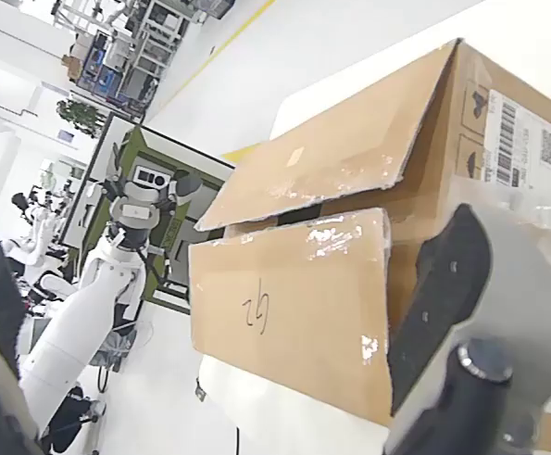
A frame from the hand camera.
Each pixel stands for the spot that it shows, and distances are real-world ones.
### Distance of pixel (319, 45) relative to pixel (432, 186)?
241 cm.

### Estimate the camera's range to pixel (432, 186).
27 cm.

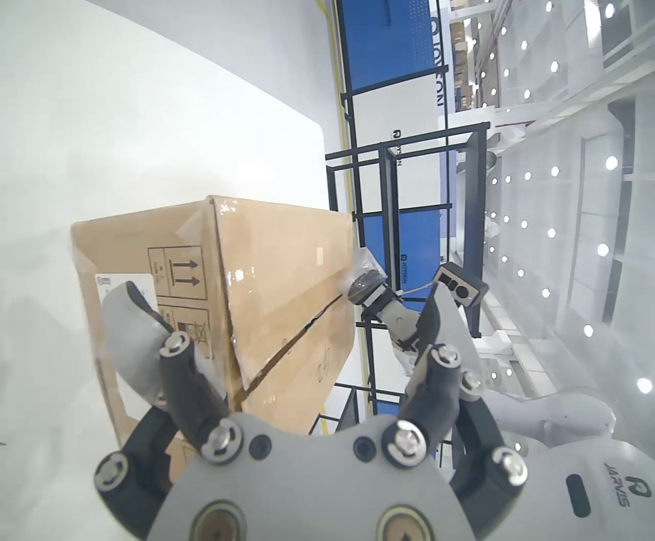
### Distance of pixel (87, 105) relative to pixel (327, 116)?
266 cm.

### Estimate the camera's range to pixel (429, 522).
4 cm.

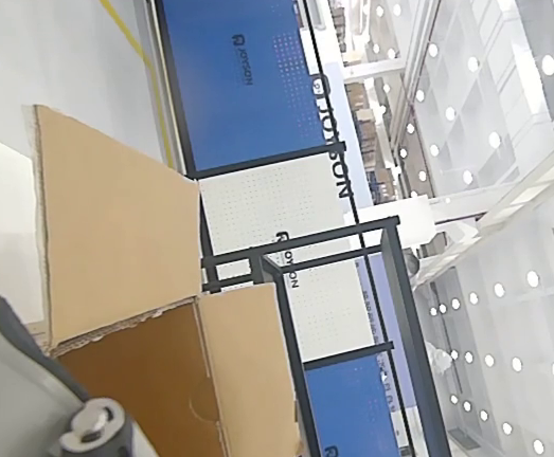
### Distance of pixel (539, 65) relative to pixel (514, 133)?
76 cm.

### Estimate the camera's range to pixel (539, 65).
512 cm.

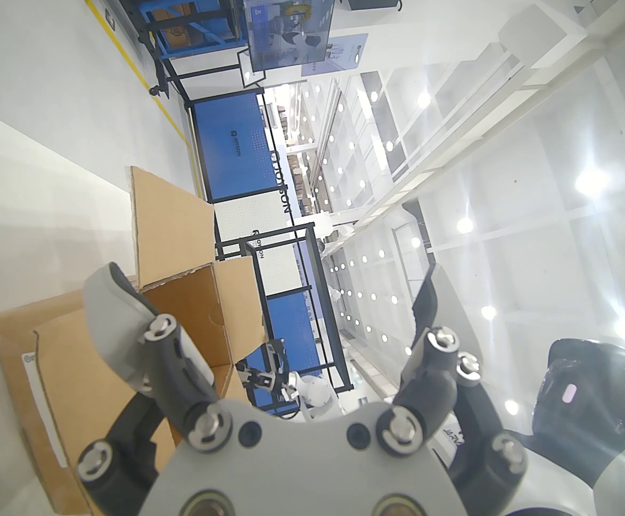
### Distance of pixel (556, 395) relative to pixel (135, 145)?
249 cm.

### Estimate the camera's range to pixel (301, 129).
567 cm.

